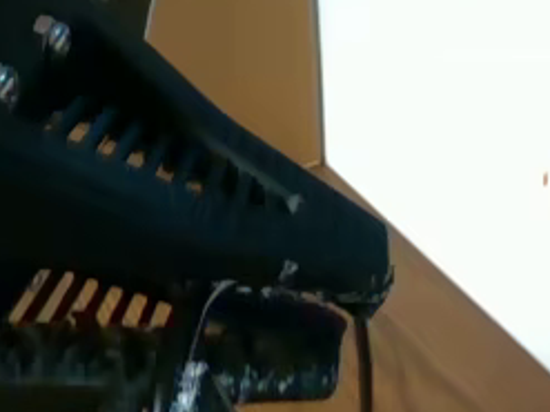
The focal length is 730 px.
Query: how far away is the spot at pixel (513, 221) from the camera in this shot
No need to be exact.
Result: Estimated at 62 centimeters.
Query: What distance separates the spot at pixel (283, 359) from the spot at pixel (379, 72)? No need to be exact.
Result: They're about 65 centimeters apart.
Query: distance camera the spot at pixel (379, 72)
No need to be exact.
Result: Somewhere near 74 centimeters.
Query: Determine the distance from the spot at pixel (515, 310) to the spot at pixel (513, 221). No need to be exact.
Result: Roughly 8 centimeters.
